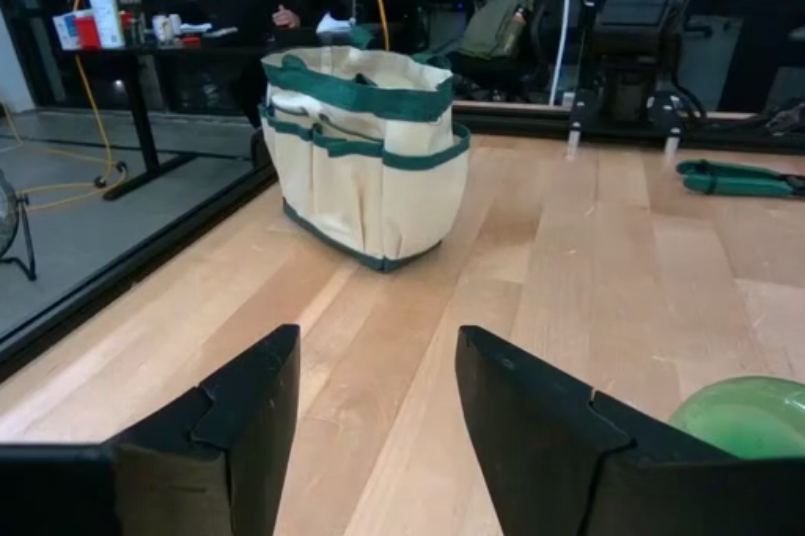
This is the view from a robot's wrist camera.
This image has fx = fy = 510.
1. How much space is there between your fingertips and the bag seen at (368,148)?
26.5 centimeters
